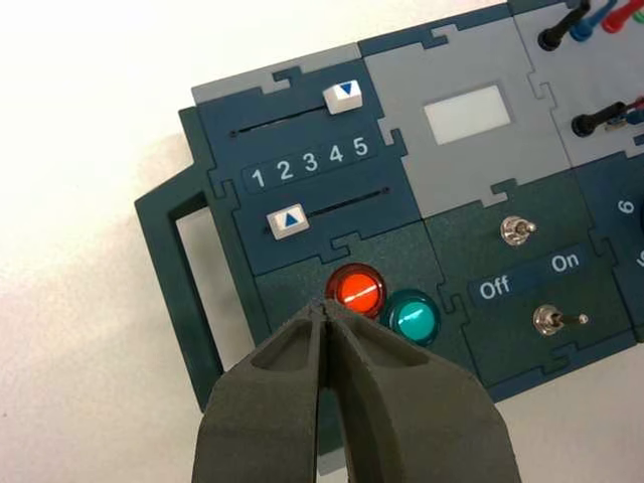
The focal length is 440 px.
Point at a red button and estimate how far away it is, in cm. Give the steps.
Position in the image: (356, 284)
Edge pixels: (332, 274), (385, 300)
Apparent size = sqrt((385 - 332)^2 + (300 - 274)^2) = 59 px
Real size ≈ 3.1 cm
Distance from the camera = focal length * real size / apparent size = 440 * 3.1 / 59 = 23.1 cm
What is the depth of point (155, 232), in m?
0.227
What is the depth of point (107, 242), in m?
0.308
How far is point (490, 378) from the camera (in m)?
0.237
